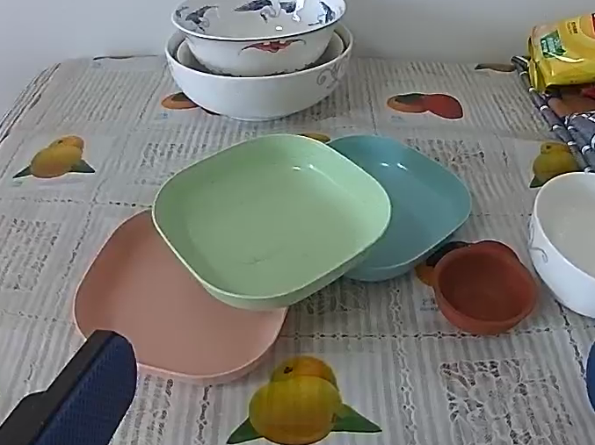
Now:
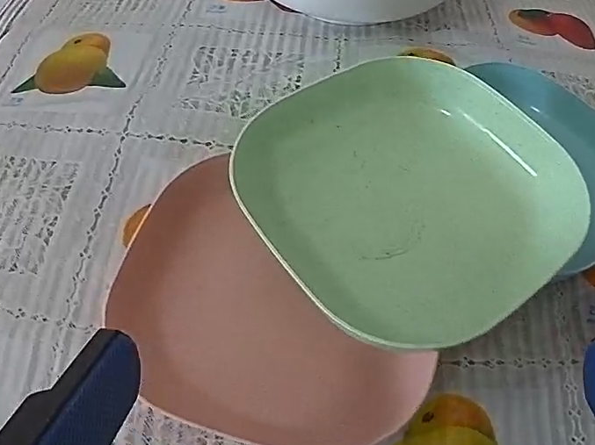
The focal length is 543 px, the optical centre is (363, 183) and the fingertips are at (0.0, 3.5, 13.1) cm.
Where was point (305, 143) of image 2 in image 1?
[206, 196]
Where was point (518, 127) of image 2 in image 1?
[348, 173]
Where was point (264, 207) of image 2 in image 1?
[179, 238]
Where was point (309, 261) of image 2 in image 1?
[206, 268]
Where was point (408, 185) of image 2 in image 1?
[273, 217]
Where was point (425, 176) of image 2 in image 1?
[286, 210]
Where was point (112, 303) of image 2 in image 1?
[79, 303]
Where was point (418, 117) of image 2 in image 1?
[283, 172]
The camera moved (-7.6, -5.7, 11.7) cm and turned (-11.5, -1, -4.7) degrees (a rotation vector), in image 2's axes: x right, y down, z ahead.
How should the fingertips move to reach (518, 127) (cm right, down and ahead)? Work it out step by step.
Same point in image 1: (348, 173)
Lens distortion: small
Corrected for the turn = (348, 173) rotated by (11.5, 1, 4.7) degrees = (363, 61)
Disparity in x = 363 - 518 = -155 px
Pixels from centre = 363 - 363 = 0 px
Depth = (focal length · move right - pixels from centre · move ahead) / disparity = (543 · (-7.6) - 0 · 11.7) / (-155) = (-4126.8 - 0) / (-155) = -4126.8 / (-155) = 26.6 cm
Right of the camera ≈ 7.9 cm
Down from the camera ≈ -2.8 cm
Offset = (right, down, depth) - fingertips = (7.9, -2.8, 26.6) - (0.0, 3.5, 13.1) = (7.9, -6.3, 13.5) cm
If I closed now, would that point be between the fingertips? no
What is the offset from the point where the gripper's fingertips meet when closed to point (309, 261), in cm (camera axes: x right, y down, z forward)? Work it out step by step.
Same point in image 1: (206, 268)
Lens distortion: small
Corrected for the turn = (206, 268) rotated by (11.5, 1, 4.7) degrees = (216, 146)
Disparity in y = 146 - 261 = -115 px
Pixels from centre = 146 - 183 = -37 px
Depth = (focal length · move down - pixels from centre · move ahead) / disparity = (543 · (-5.7) - (-37) · 11.7) / (-115) = (-3095.1 - (-432.9)) / (-115) = -2662.2 / (-115) = 23.1 cm
Right of the camera = (x - centre x) · depth / focal length = (309 - 363) · 23.1 / 543 = -2.3 cm
Down from the camera = (y - centre y) · depth / focal length = (261 - 183) · 23.1 / 543 = 3.3 cm
Offset = (right, down, depth) - fingertips = (-2.3, 3.3, 23.1) - (0.0, 3.5, 13.1) = (-2.3, -0.2, 10.0) cm
If I closed now, would that point be between the fingertips? no
